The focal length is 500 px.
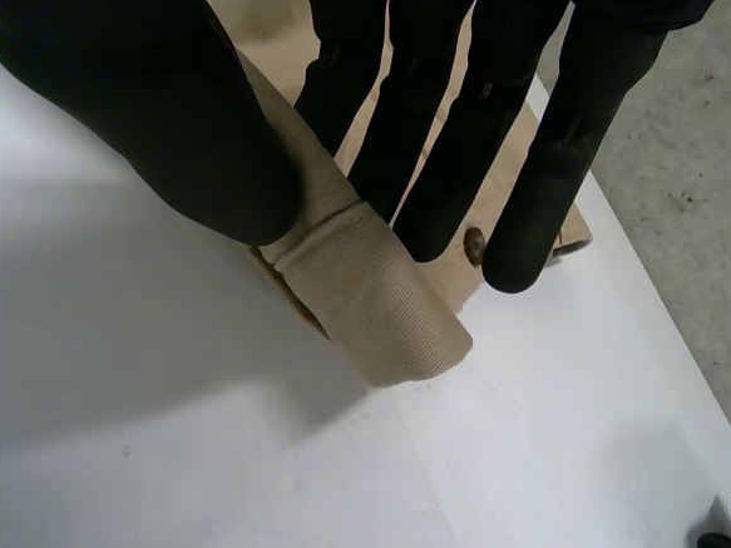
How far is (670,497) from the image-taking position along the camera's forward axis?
0.346 meters

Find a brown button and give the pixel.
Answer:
(475, 245)

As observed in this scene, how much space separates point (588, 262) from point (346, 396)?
35.6 cm

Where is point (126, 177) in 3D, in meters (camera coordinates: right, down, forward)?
(-0.075, -0.030, 0.153)

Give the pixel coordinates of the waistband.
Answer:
(374, 292)

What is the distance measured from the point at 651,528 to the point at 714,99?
499 mm

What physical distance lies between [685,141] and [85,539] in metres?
0.691

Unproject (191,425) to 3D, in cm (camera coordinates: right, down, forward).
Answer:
(-4.7, 4.1, 13.3)

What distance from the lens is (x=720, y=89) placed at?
0.564 meters

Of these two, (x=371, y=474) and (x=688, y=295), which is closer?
(x=371, y=474)

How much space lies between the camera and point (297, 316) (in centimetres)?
17.7

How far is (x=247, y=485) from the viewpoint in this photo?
0.137 m

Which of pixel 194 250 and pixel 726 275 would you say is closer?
pixel 194 250

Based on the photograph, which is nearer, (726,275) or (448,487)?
(448,487)

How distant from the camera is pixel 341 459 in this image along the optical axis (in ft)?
0.534

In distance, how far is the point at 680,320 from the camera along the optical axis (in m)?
0.609

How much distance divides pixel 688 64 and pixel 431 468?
2.004 feet

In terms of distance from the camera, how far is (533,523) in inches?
8.70

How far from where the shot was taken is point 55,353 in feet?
0.389
